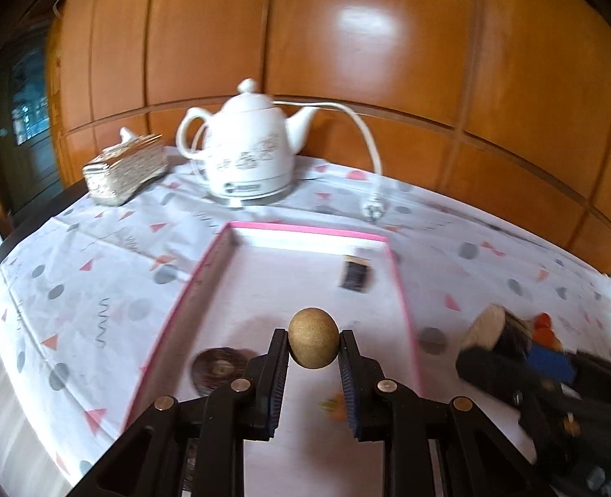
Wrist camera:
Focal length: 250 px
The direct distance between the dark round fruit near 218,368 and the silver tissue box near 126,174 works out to 43.6 cm.
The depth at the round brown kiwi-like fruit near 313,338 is 10.2 cm.
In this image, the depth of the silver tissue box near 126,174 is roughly 38.5 cm.
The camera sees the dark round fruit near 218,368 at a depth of 14.7 cm.
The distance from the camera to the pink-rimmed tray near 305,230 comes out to 28.2 cm.
